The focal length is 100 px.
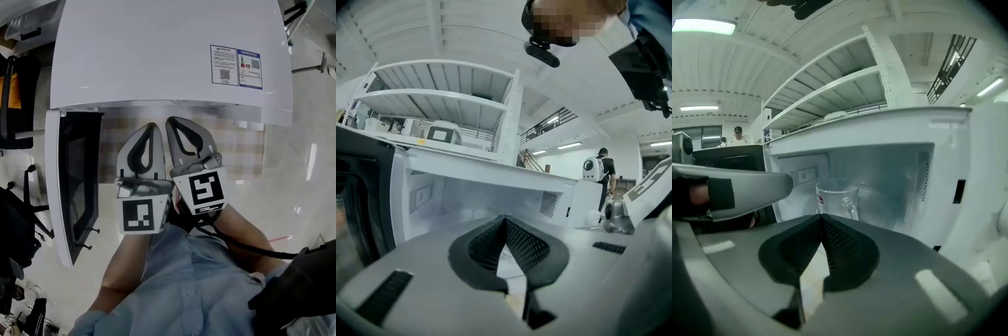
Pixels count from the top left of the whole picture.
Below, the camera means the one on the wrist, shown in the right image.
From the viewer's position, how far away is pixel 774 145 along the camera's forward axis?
180 millimetres

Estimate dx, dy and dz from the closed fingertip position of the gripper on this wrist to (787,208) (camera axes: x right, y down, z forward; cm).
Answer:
(-12.4, 6.8, 14.1)

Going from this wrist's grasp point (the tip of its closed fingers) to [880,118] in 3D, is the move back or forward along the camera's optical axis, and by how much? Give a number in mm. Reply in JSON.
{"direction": "back", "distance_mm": 20}

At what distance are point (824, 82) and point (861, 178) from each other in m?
1.418

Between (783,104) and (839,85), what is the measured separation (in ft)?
4.512

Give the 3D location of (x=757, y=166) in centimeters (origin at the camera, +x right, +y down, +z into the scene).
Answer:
(-18.7, -0.3, 17.8)

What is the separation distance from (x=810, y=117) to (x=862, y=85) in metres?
0.901

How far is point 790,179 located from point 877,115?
10.5 centimetres

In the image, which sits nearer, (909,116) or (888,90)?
(909,116)

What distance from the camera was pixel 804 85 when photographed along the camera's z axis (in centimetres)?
104.5

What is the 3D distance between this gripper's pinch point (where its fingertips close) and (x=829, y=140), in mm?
85

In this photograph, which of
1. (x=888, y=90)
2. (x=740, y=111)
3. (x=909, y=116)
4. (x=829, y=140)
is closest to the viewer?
(x=909, y=116)

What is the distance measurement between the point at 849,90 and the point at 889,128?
972mm

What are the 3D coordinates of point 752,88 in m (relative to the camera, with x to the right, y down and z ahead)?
(-2.269, -2.177, 1.568)

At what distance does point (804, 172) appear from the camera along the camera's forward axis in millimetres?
334

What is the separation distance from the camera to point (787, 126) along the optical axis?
157.1 cm

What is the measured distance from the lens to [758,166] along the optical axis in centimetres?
18.1

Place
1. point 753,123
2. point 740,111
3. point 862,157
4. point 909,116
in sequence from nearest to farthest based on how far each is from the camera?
point 909,116 < point 862,157 < point 740,111 < point 753,123

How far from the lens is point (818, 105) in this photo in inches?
40.39

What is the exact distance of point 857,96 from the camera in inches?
35.49

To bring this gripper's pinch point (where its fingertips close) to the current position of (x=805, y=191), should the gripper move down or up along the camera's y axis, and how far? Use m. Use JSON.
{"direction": "down", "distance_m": 0.036}

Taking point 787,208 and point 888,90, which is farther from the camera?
point 888,90

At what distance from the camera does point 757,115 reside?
2.920 metres

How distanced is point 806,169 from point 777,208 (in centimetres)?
16.6

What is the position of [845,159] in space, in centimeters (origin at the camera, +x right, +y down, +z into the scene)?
(2.5, -3.5, 39.4)

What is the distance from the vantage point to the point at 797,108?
98.1 cm

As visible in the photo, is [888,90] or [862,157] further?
[888,90]
